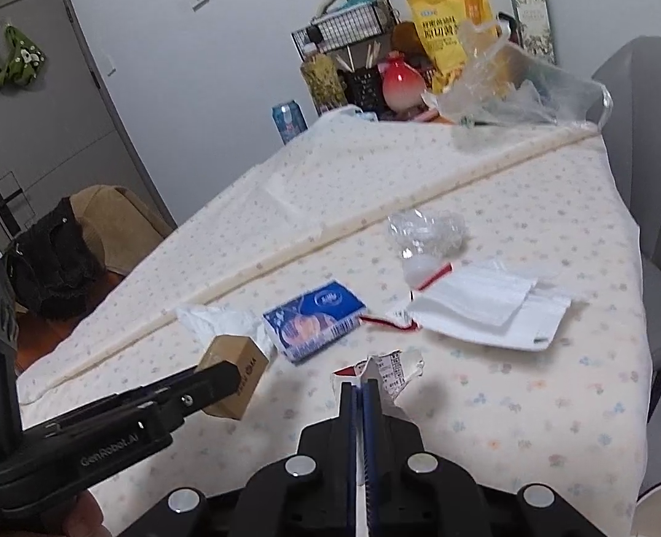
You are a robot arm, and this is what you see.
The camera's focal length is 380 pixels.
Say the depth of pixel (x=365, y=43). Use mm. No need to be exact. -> ~882 mm
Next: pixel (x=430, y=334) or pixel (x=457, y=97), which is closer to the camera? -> Pixel (x=430, y=334)
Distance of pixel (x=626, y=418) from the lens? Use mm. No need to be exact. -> ~156 mm
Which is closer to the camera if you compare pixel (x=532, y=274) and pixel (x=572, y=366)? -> Pixel (x=572, y=366)
